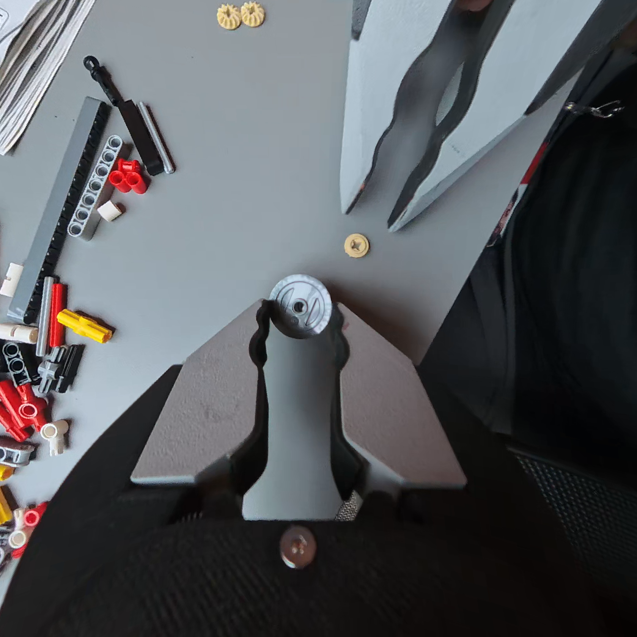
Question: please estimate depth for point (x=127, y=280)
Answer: 15.4 centimeters

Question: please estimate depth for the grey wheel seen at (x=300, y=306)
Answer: 14.0 centimeters

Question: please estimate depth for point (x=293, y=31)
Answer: 17.7 centimeters

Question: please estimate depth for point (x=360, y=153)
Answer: 13.5 centimeters

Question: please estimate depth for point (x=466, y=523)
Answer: 5.6 centimeters

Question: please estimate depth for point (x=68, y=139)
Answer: 15.7 centimeters

